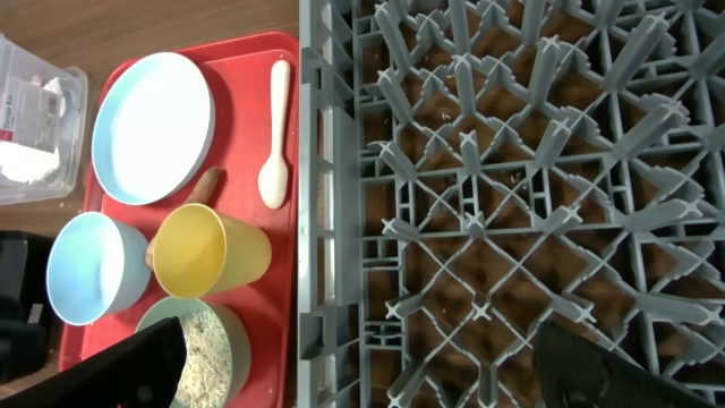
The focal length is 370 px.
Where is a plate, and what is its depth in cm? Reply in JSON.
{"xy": [154, 120], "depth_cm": 44.6}
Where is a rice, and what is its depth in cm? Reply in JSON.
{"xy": [205, 380], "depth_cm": 35.1}
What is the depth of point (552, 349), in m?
0.087
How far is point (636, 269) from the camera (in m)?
0.251
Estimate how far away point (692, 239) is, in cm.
24.3
